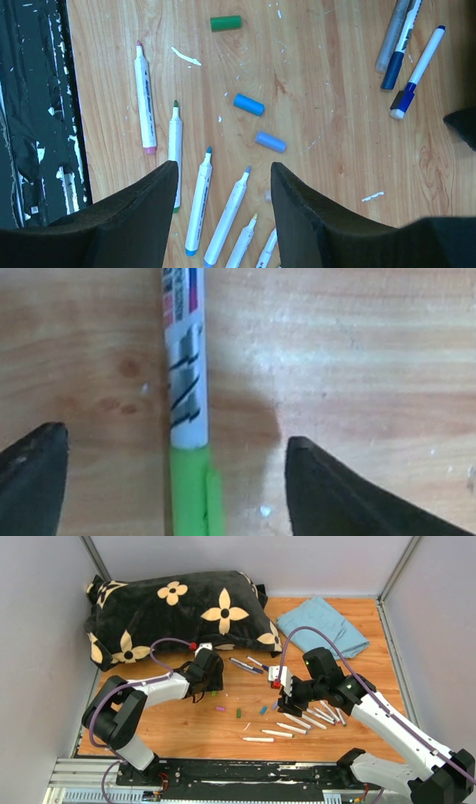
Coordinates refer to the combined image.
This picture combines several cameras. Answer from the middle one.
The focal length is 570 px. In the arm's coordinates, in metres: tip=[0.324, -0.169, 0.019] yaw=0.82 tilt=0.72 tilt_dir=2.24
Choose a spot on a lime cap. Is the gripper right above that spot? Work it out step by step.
Lime cap: at (197, 522)
Spot straight below the gripper: (174, 444)
Offset right in the image ≈ 0.007 m
Offset up in the image ≈ -0.022 m
Image right, in the arm's axes = (cos(yaw), sin(yaw)) = (cos(0.82), sin(0.82)) = (0.682, 0.731)
Image up, in the arm's axes = (-sin(yaw), cos(yaw)) = (-0.731, 0.682)
Move = offset right × image right + offset up × image up = 0.007 × (0.682, 0.731) + (-0.022) × (-0.731, 0.682) = (0.021, -0.010) m
Goal = tip + move = (0.324, -0.169) + (0.021, -0.010) = (0.345, -0.179) m
Length of the move = √(0.021² + (-0.010)²) = 0.023 m
Lined up (within 0.02 m)? 0.023 ≥ 0.02, so no
